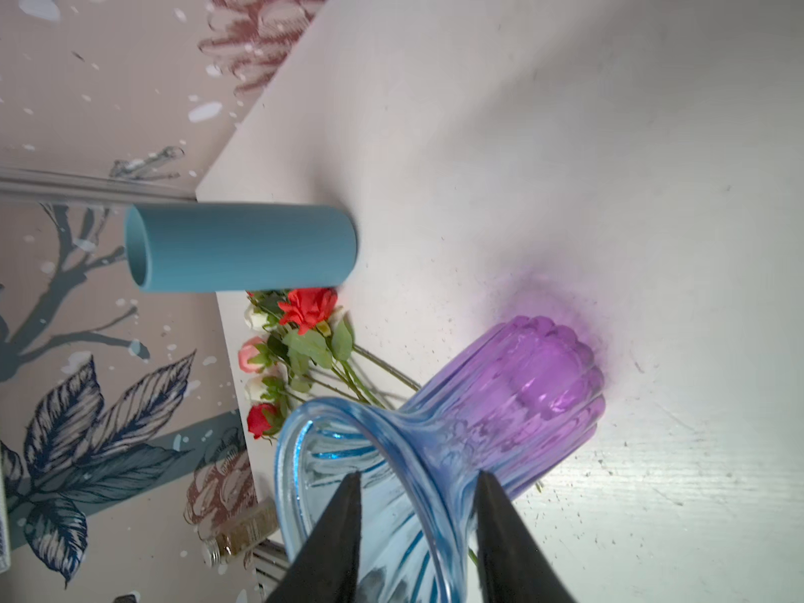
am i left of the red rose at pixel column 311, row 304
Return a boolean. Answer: False
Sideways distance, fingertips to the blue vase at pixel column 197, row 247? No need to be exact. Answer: It comes to 19 centimeters left.
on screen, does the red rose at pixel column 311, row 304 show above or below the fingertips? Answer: In the photo, the red rose at pixel column 311, row 304 is above the fingertips.
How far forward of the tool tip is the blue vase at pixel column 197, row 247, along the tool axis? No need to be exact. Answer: Looks like 22 centimeters.
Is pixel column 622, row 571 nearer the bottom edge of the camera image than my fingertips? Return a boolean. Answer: True.
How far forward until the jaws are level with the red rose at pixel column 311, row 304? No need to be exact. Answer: 33 centimeters ahead.
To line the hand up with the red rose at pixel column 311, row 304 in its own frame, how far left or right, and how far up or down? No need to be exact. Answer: Move the gripper 13 centimeters left and 12 centimeters down.
